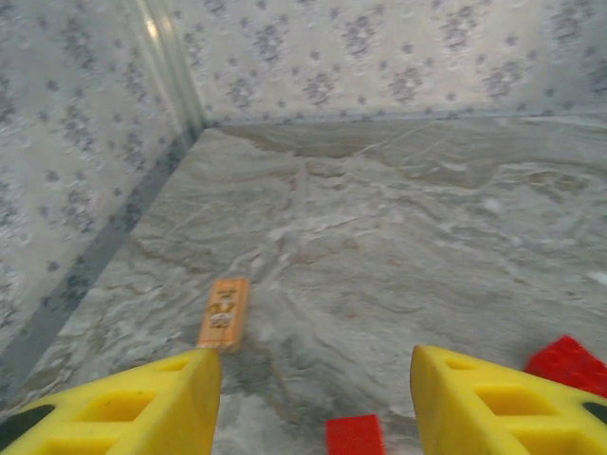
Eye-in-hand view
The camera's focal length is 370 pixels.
### Checking: how far is the point at <324, 59> from my camera right now?
[a] 25.2 cm
[b] 92.5 cm
[c] 177.4 cm
[d] 48.3 cm
d

### Estimate the distance from the camera to the point at <507, 16>.
[a] 41.1 cm
[b] 21.6 cm
a

### Taking the point at <582, 349> as the closer one, how much farther is the point at <88, 257>?
[a] 18.2 cm
[b] 10.5 cm
a

### Distance, the point at <582, 349> to the point at <35, 160>?
[a] 9.7 cm
[b] 27.1 cm
[c] 45.3 cm
[d] 16.2 cm
c

### How far does the point at <171, 244> lie from the point of view of this shot?
[a] 37.4 cm
[b] 4.6 cm
[c] 9.2 cm
[d] 18.5 cm
a

### In terms of distance from the camera, does the point at <35, 160> exceed the point at <231, 349>?
[a] Yes
[b] No
a

### Please determine how far apart the point at <231, 349> and the point at <88, 257> are.
[a] 23.0 cm
[b] 45.2 cm
[c] 11.7 cm
a

